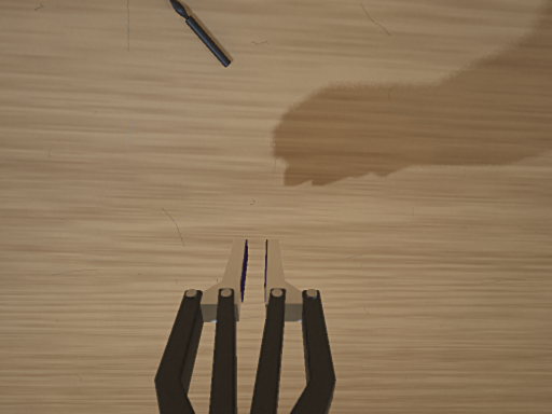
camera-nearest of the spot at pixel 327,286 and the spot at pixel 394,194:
the spot at pixel 394,194
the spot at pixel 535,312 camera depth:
12.2 inches
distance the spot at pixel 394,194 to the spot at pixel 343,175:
1.7 inches
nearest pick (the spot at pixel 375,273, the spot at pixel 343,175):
the spot at pixel 343,175
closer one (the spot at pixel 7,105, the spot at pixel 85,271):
the spot at pixel 7,105
